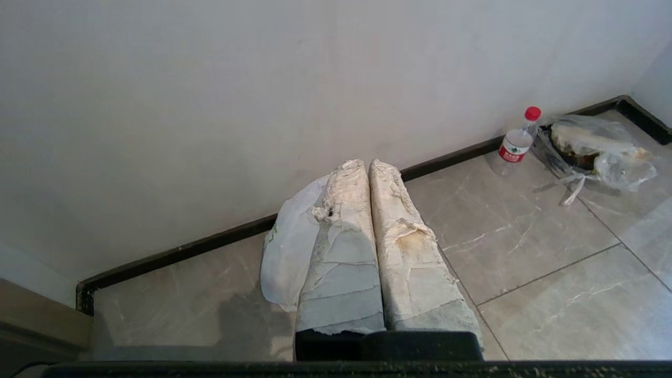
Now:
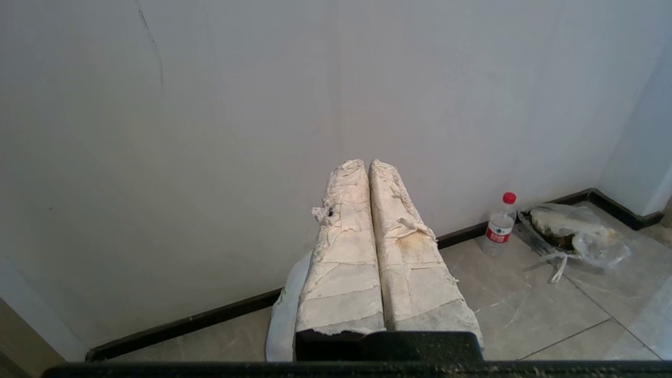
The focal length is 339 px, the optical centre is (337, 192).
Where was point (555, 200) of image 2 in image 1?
[579, 110]
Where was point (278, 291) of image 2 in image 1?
[271, 218]
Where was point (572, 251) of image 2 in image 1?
[591, 171]
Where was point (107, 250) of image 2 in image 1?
[66, 191]
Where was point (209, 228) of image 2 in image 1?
[182, 160]
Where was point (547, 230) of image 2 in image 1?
[567, 147]
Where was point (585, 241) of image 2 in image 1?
[609, 161]
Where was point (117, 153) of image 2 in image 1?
[36, 76]
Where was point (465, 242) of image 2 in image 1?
[473, 159]
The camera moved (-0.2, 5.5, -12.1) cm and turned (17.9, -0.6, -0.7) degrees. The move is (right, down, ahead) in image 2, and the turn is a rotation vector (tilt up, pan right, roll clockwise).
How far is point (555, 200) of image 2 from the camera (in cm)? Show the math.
In image 1: (579, 110)
Lens distortion: small
Corrected for the turn = (579, 110) rotated by (-17.9, 0.6, 0.7) degrees = (579, 220)
Disparity in x = 579 - 555 = 24 px
Pixels from centre = 579 - 337 = 242 px
Depth = (focal length · move right - pixels from centre · move ahead) / disparity = (339 · (-0.2) - 242 · (-12.1)) / 24 = (-67.8 - (-2928.2)) / 24 = 2860.4 / 24 = 119.2 cm
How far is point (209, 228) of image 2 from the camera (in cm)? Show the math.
In image 1: (182, 160)
Lens distortion: small
Corrected for the turn = (182, 160) rotated by (-17.9, 0.6, 0.7) degrees = (183, 265)
Disparity in y = 265 - 228 = 37 px
Pixels from centre = 265 - 192 = 73 px
Depth = (focal length · move down - pixels from centre · move ahead) / disparity = (339 · 5.5 - 73 · (-12.1)) / 37 = (1864.5 - (-883.3)) / 37 = 2747.8 / 37 = 74.3 cm
